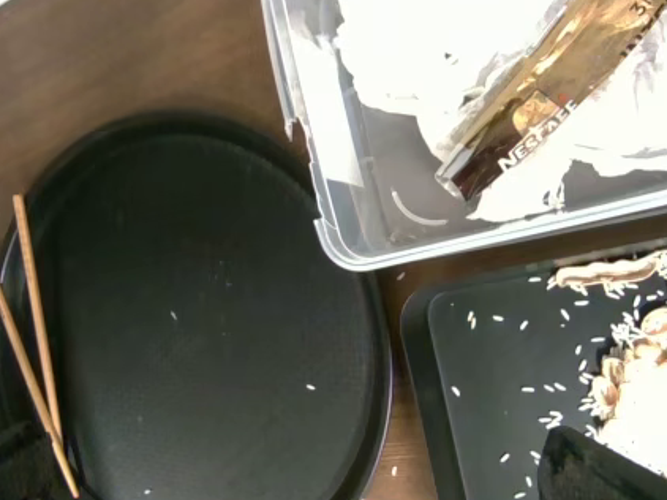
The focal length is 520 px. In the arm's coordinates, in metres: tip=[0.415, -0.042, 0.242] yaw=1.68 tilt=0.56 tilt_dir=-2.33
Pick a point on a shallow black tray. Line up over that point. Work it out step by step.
Shallow black tray: pixel (492, 359)
Spot straight below the gripper: (442, 316)
Error right in the image ~ 0.029 m
Error up in the image ~ -0.025 m
Image right, in the arm's axes = (cos(yaw), sin(yaw)) = (cos(1.68), sin(1.68)) = (-0.109, 0.994)
Image up, in the arm's axes = (-sin(yaw), cos(yaw)) = (-0.994, -0.109)
Move = error right * image right + error up * image up = 0.029 * (-0.109, 0.994) + (-0.025) * (-0.994, -0.109) = (0.022, 0.032) m
New position = tip + move = (0.415, -0.042) + (0.022, 0.032) = (0.437, -0.010) m
Distance to move = sqrt(0.022**2 + 0.032**2) = 0.039 m
Already lined up (within 0.02 m)? 0.039 >= 0.02, so no
